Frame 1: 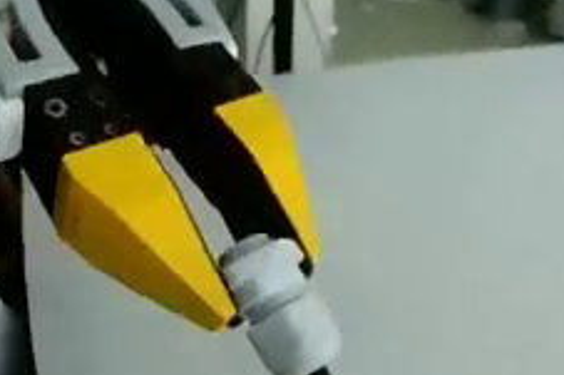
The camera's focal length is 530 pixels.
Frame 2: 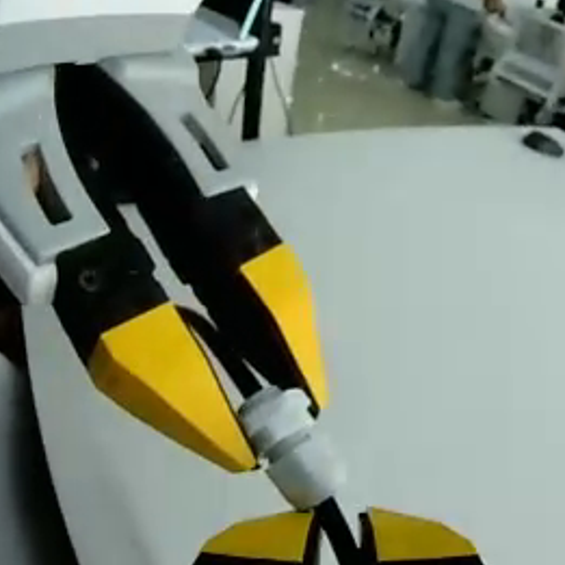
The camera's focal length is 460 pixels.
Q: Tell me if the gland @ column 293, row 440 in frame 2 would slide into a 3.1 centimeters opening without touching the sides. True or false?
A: True.
